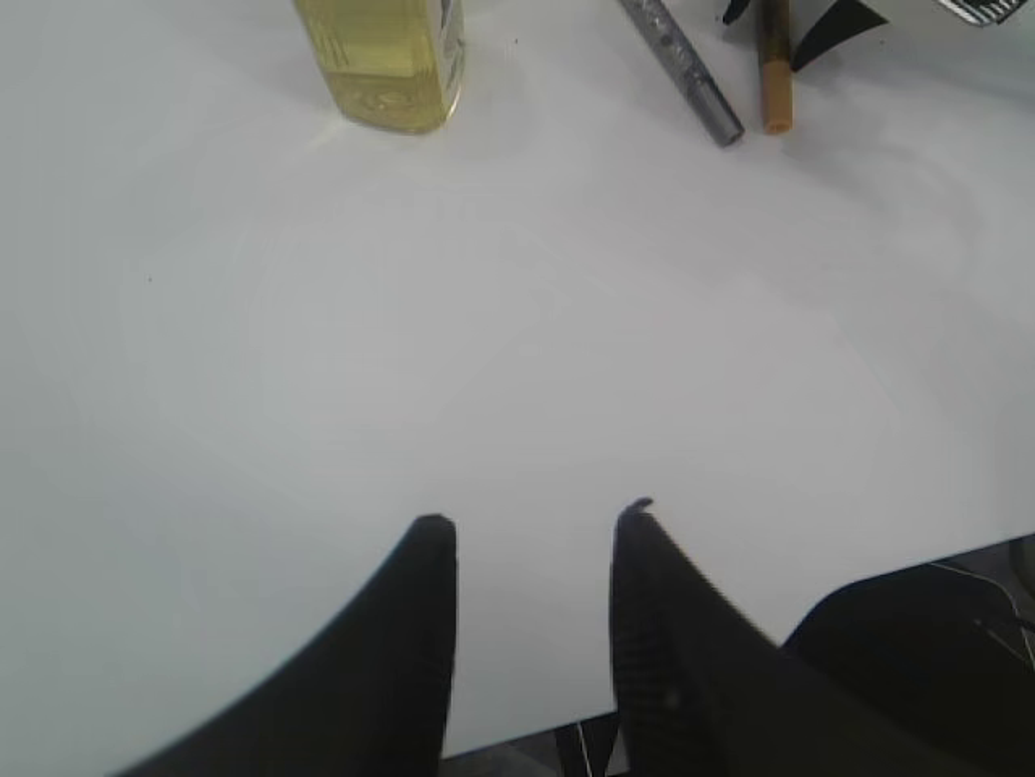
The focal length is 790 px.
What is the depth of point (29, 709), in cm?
33.0
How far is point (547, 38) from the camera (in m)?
0.399
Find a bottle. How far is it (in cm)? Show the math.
Location: (388, 59)
Edges: (319, 67), (463, 67)
Span in the image = 463 - 319 = 144 px
Real span ≈ 6.6 cm
Distance from the camera = focal length * real span / span in the image = 790 * 6.6 / 144 = 36.2 cm
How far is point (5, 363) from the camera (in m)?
0.360
